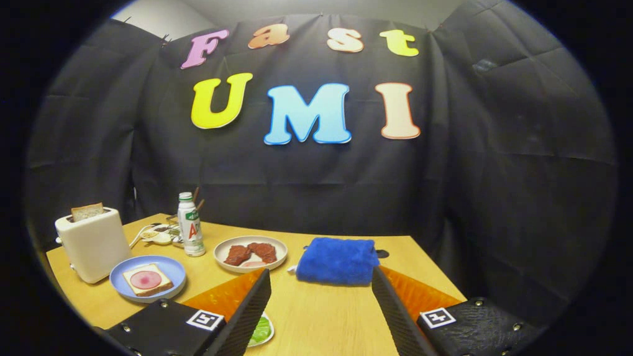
For this image, determine the depth of the spot at pixel 228,124. (Unit: mm) A rough figure will do. Digits only. -> 651
The spot at pixel 338,129 is how far from the camera (mm)? A rough figure will do. Digits only. -> 616
What depth does the camera see the spot at pixel 425,61 at (mm)? A rough figure will do. Digits only. -> 555
how far apart the spot at pixel 319,206 and the spot at pixel 392,209
(Unit: mm) A rough figure will do. Digits only. -> 236
